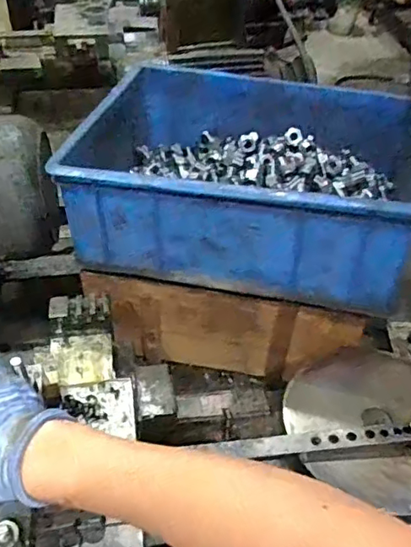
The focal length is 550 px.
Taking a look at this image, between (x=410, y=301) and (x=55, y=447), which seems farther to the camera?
(x=410, y=301)

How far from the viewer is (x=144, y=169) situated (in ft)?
2.550

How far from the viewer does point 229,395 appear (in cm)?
60.5

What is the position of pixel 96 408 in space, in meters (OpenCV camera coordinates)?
(-0.101, 0.125, 0.505)

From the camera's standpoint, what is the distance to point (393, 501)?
50.2cm

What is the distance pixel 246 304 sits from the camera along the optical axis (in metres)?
0.679

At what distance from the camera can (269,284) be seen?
64.4 centimetres

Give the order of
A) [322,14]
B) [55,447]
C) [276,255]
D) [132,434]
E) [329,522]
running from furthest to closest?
[322,14] → [276,255] → [132,434] → [55,447] → [329,522]

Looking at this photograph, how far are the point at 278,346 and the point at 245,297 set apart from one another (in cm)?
9.7

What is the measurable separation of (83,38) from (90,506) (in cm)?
104.7

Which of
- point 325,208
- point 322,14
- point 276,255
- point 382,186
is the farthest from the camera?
point 322,14

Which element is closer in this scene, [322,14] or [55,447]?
[55,447]

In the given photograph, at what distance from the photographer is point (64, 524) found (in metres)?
0.423

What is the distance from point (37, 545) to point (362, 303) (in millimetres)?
412

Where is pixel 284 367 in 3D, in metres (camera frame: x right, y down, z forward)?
(0.106, 0.127, 0.743)

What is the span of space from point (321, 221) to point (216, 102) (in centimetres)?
33.0

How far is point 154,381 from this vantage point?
599mm

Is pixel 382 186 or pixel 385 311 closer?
pixel 385 311

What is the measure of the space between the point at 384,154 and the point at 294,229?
28.9cm

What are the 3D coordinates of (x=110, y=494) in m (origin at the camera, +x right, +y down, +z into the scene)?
(-0.058, 0.135, 0.332)

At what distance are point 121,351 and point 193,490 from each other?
319 mm

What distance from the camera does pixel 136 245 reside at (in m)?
0.643

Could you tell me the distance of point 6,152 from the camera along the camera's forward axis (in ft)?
2.189
